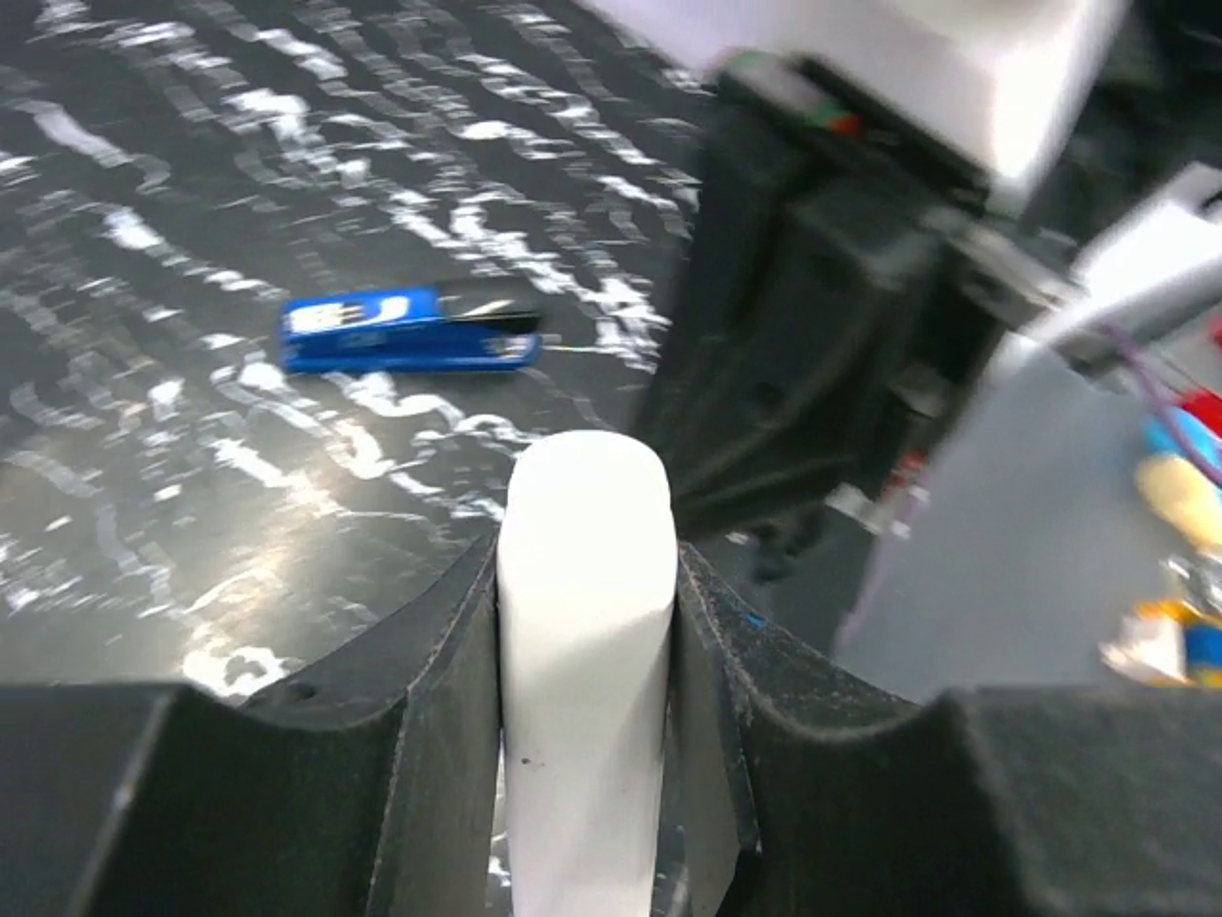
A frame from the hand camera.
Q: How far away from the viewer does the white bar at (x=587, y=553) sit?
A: 11.0 cm
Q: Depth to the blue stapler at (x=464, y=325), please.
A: 42.3 cm
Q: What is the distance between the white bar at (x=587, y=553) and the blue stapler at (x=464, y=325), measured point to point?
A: 33.4 cm
